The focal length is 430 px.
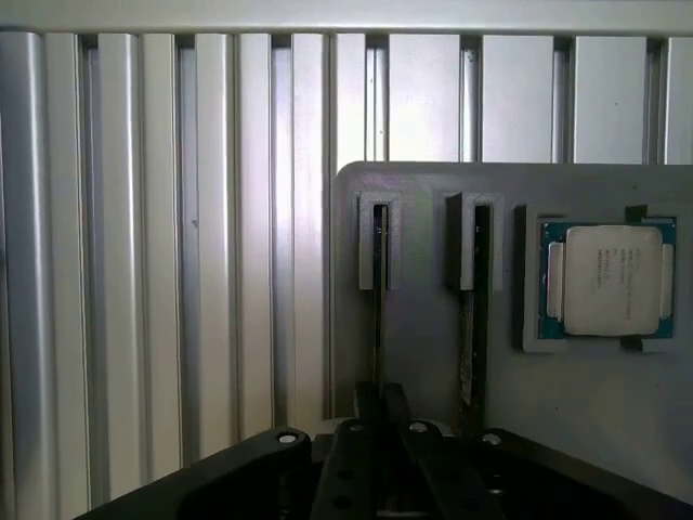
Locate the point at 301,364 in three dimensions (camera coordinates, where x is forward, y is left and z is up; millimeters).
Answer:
(179, 19, -42)

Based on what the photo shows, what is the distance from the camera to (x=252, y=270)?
17.8cm

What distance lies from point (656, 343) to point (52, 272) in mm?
246

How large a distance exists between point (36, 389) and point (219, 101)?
5.64 inches

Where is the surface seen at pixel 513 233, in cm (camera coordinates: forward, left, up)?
(16.9, -6.7, 1.3)

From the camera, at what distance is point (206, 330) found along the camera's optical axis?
17.8cm

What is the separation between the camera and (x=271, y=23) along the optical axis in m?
0.173

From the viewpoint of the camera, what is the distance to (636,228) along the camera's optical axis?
159mm

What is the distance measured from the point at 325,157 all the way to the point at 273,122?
0.086 feet

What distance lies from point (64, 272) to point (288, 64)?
5.04 inches

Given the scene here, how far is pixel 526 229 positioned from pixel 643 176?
58 mm

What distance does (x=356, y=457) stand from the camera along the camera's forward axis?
93 millimetres

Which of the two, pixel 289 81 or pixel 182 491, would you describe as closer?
pixel 182 491

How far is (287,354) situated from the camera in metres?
0.181

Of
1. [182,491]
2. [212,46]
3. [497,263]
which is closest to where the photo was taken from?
[182,491]

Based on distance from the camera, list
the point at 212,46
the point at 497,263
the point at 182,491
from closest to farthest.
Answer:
the point at 182,491 < the point at 497,263 < the point at 212,46

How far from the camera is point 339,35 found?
174 millimetres

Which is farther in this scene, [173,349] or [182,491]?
[173,349]

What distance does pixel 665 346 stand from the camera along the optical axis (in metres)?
0.164

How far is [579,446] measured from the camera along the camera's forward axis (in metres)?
0.176

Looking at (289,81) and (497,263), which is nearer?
(497,263)

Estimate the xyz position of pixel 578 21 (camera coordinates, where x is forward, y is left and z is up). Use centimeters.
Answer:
(17.5, -9.7, 10.1)

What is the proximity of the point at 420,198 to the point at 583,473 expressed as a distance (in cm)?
11.1
